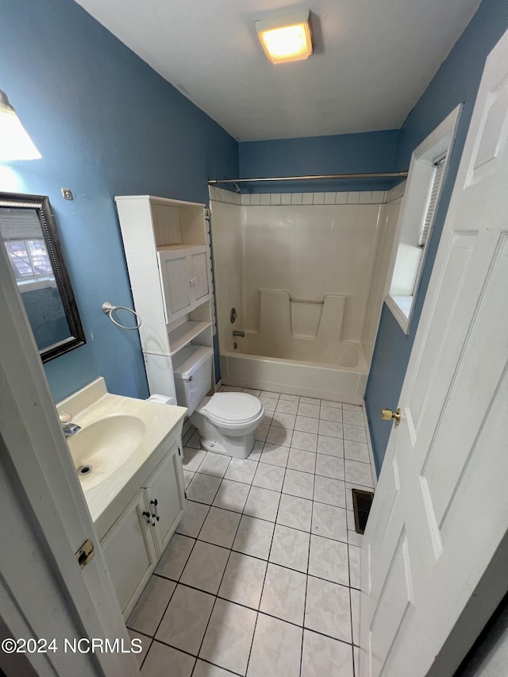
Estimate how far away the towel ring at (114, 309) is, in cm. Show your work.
Edges: (102, 311), (141, 321)
Real size ≈ 19.9 cm
Size in the image = sqrt((141 - 102)^2 + (321 - 311)^2) = 40 px
Focal length ≈ 260 px
Distance from the camera = focal length * real size / size in the image = 260 * 19.9 / 40 = 129.3 cm
